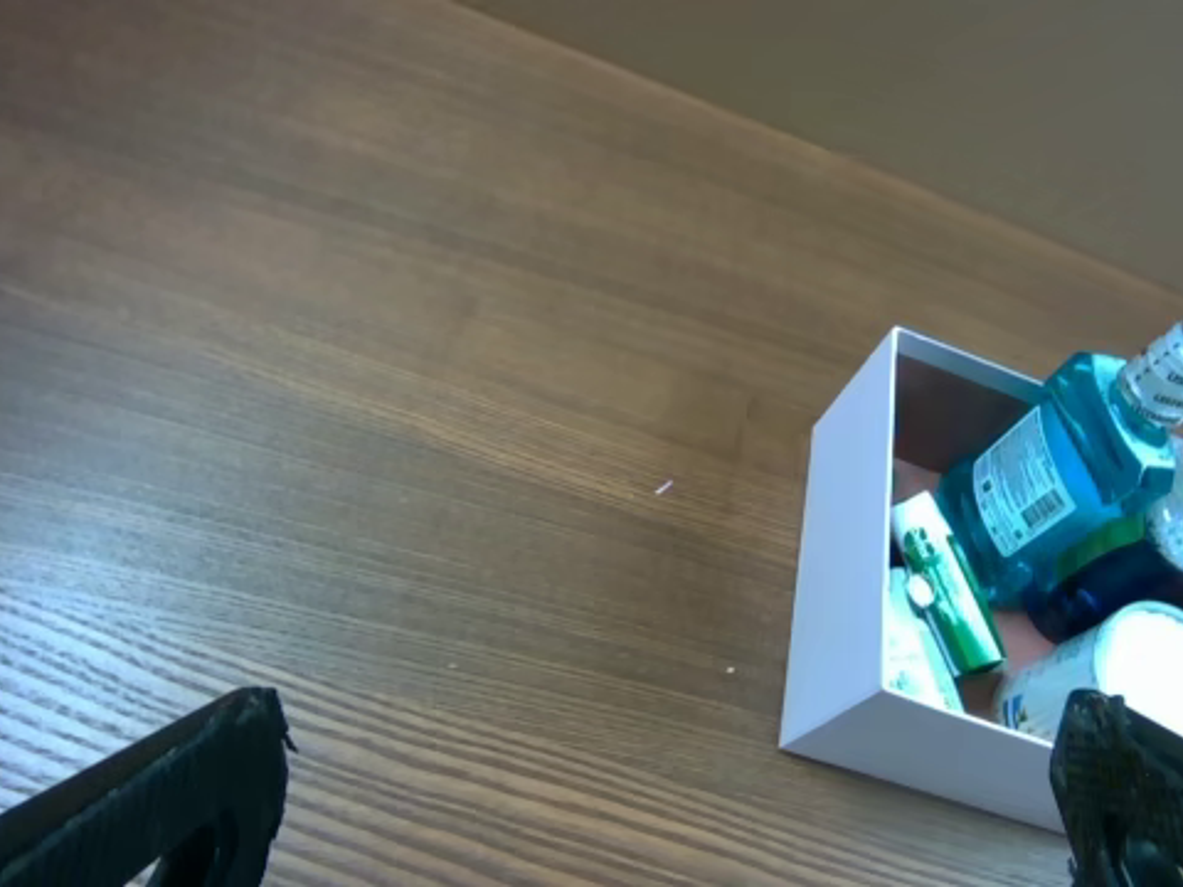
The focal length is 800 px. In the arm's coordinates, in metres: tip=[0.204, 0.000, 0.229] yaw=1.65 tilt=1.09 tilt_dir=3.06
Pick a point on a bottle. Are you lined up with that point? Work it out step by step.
Bottle: at (1075, 469)
Going straight down, the gripper lands: below the picture
Offset right in the picture ≈ 0.232 m
Offset up in the picture ≈ 0.171 m
Picture right, in the arm's axes = (cos(yaw), sin(yaw)) = (cos(1.65), sin(1.65)) = (-0.079, 0.997)
Picture up, in the arm's axes = (-sin(yaw), cos(yaw)) = (-0.997, -0.079)
Move = offset right × picture right + offset up × picture up = 0.232 × (-0.079, 0.997) + 0.171 × (-0.997, -0.079) = (-0.189, 0.218) m
New position = tip + move = (0.204, 0.000) + (-0.189, 0.218) = (0.015, 0.218) m
Distance to move = √((-0.189)² + 0.218²) = 0.289 m
Lined up (within 0.02 m)? 0.289 ≥ 0.02, so no
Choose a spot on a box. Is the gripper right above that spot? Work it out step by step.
Box: at (927, 405)
Going straight down, the gripper lands: below the picture
Offset right in the picture ≈ 0.203 m
Offset up in the picture ≈ 0.241 m
Picture right, in the arm's axes = (cos(yaw), sin(yaw)) = (cos(1.65), sin(1.65)) = (-0.079, 0.997)
Picture up, in the arm's axes = (-sin(yaw), cos(yaw)) = (-0.997, -0.079)
Move = offset right × picture right + offset up × picture up = 0.203 × (-0.079, 0.997) + 0.241 × (-0.997, -0.079) = (-0.256, 0.183) m
New position = tip + move = (0.204, 0.000) + (-0.256, 0.183) = (-0.052, 0.183) m
Distance to move = √((-0.256)² + 0.183²) = 0.315 m
Lined up (within 0.02 m)? 0.315 ≥ 0.02, so no
